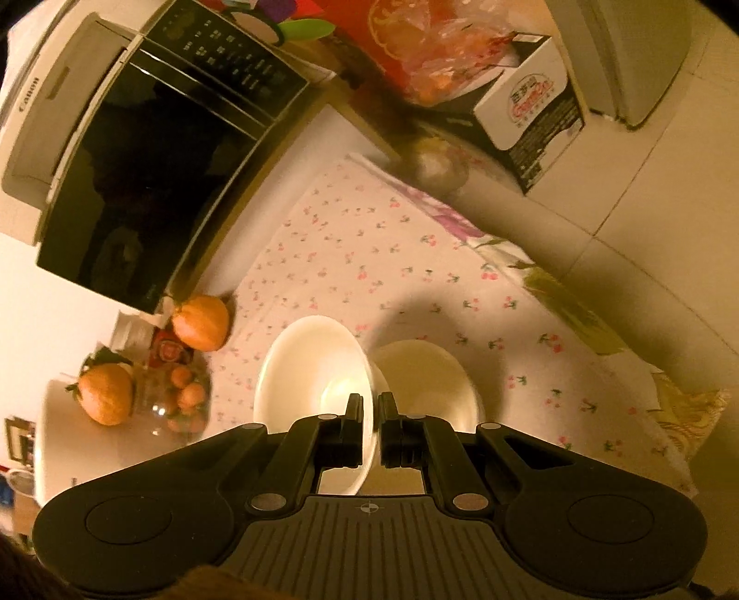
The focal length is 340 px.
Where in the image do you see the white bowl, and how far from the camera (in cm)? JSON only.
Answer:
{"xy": [309, 369], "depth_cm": 19.9}

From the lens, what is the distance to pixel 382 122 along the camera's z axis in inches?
27.85

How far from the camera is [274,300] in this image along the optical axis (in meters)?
0.468

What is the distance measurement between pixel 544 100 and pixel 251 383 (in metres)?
0.676

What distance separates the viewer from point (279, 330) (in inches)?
17.18

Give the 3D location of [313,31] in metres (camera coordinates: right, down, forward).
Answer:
(-0.084, -0.421, 0.370)

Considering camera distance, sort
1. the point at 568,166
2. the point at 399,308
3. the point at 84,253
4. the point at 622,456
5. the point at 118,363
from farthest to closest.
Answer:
1. the point at 568,166
2. the point at 118,363
3. the point at 84,253
4. the point at 399,308
5. the point at 622,456

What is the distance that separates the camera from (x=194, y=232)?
1.477ft

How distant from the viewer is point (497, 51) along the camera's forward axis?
1.395ft

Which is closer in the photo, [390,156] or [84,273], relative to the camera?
[84,273]

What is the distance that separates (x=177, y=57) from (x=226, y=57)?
0.066 metres

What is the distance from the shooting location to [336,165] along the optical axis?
47.8 cm

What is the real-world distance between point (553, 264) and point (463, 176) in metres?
0.300

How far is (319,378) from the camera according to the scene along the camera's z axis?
0.659ft

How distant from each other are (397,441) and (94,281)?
1.760 ft

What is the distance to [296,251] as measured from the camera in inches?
18.71

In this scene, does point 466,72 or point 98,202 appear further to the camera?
point 466,72

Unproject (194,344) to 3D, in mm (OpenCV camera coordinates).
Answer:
(-281, 43, 498)
